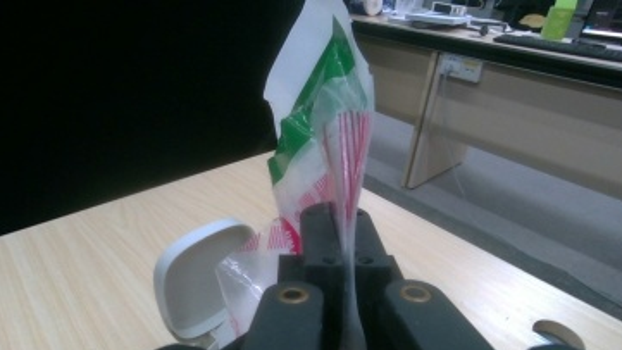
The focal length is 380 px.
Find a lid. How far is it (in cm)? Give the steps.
Position in the image: (190, 304)
Opposite edges: (177, 334), (212, 222)
Span in pixels = sqrt((212 - 177)^2 + (334 - 222)^2) = 117 px
Real span: about 7.6 cm
Depth = focal length * real span / span in pixels = 380 * 7.6 / 117 = 24.7 cm
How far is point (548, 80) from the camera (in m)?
1.42
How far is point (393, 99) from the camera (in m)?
1.85
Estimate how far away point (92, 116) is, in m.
0.60
